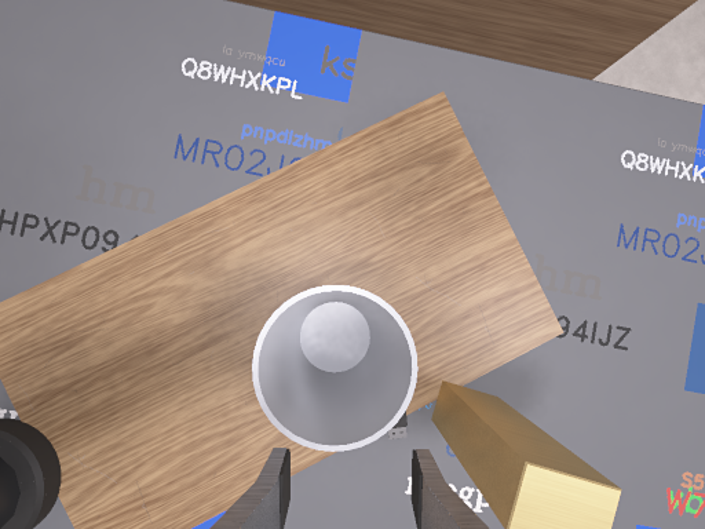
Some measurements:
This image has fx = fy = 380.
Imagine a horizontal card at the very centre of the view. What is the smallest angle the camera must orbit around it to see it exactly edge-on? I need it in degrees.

87°

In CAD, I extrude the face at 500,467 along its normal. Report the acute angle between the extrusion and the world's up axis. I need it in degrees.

90°

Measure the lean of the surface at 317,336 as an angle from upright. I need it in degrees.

90°

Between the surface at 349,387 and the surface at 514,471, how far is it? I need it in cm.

11.7 cm

